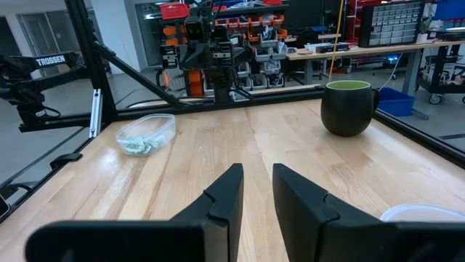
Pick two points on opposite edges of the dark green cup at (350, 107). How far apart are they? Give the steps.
Actual size: about 12.1 cm
Edge pixels: (350, 80), (350, 136)
Size in the image = 136 - 80 = 56 px
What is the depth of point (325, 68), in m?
3.57
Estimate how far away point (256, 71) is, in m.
2.50
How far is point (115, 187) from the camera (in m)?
0.41
